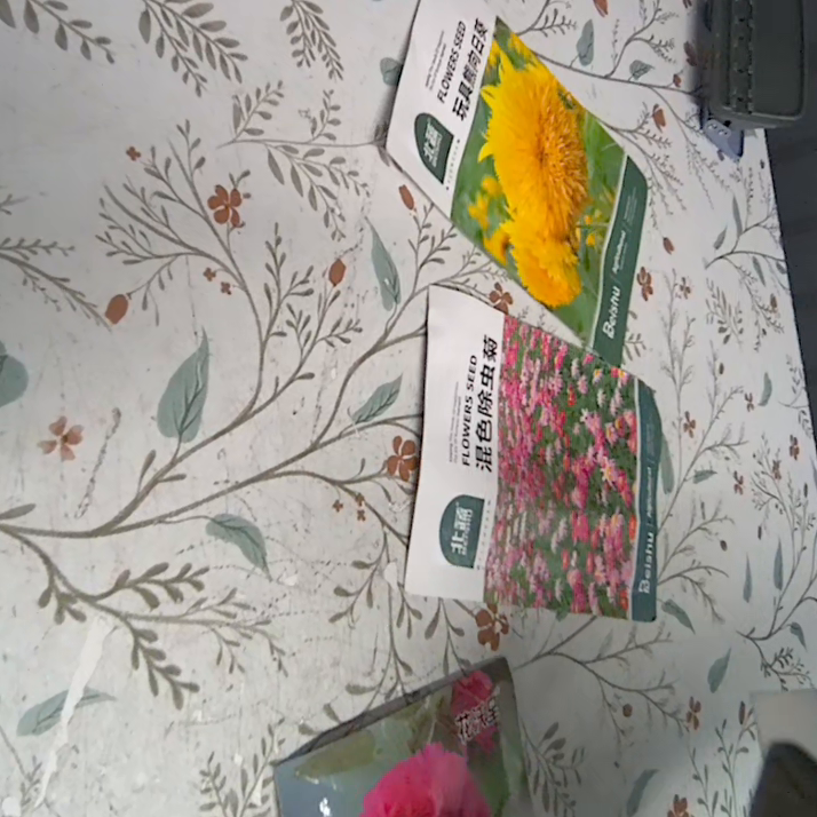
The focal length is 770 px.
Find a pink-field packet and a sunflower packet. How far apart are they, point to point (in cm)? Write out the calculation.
Pink-field packet: at (541, 472), depth ≈ 33.4 cm
Sunflower packet: at (533, 180), depth ≈ 36.1 cm
Difference across the image ≈ 12.4 cm
Depth difference = 36.1 − 33.4 = 2.7 cm
Straight-line distance = √(difference across the image² + depth difference²) = √(12.4² + 2.7²) = 12.7 cm
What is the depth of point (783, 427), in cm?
51.5
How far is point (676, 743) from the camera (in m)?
0.378
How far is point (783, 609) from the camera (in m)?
0.477
